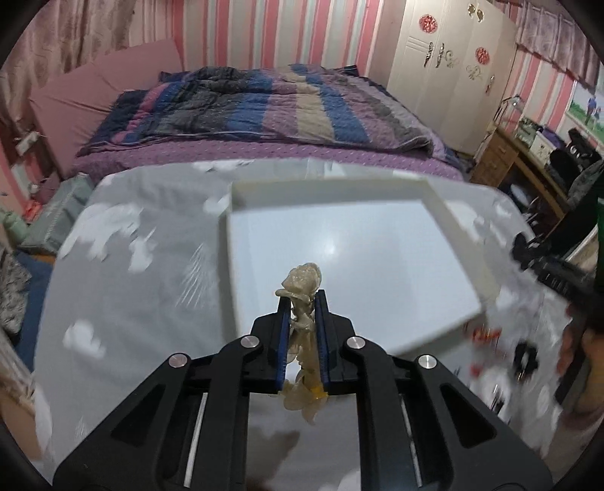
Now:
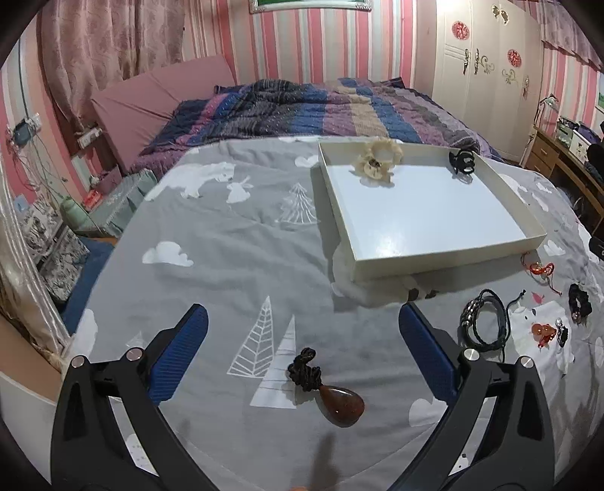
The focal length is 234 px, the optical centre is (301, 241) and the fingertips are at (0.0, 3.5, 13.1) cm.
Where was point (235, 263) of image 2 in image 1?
[138, 357]
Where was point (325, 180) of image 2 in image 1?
[227, 244]
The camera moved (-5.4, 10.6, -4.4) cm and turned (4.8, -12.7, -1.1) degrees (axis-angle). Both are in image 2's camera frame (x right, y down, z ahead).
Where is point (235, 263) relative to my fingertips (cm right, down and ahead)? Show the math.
Match in image 1: (138, 357)
Lens distortion: too large to triangulate
Estimated depth ≈ 23.5 cm
Right of the camera ≈ -6.8 cm
Down from the camera ≈ 2.3 cm
From the fingertips = (right, down, depth) − fingertips = (-6.8, 2.3, 23.5) − (0.0, 3.5, 13.1) = (-6.8, -1.2, 10.4) cm
Between the fingers? no
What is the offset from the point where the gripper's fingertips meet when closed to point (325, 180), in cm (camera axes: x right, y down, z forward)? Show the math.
Match in image 1: (227, 244)
Lens distortion: small
Corrected for the turn = (227, 244) rotated by (-4.8, 12.7, 1.1) degrees = (281, 262)
Disparity in y = 262 − 180 = 82 px
Pixels from centre = 262 − 241 = 21 px
Depth = (focal length × move down − pixels from centre × move ahead) ÷ disparity = (234 × 10.6 − 21 × (-4.4)) ÷ 82 = (2480.4 − (-92.4)) ÷ 82 = 2572.8 ÷ 82 = 31.4 cm
Right of the camera ≈ 3.2 cm
Down from the camera ≈ -8.4 cm
From the fingertips = (right, down, depth) − fingertips = (3.2, -8.4, 31.4) − (0.0, 3.5, 13.1) = (3.2, -11.9, 18.3) cm
Between the fingers? no
